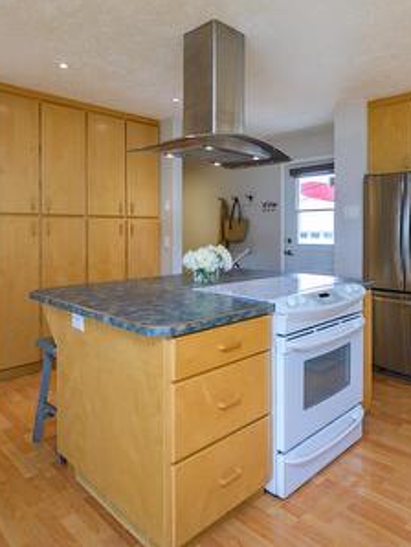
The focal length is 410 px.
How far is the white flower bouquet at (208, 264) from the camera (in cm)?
248.0
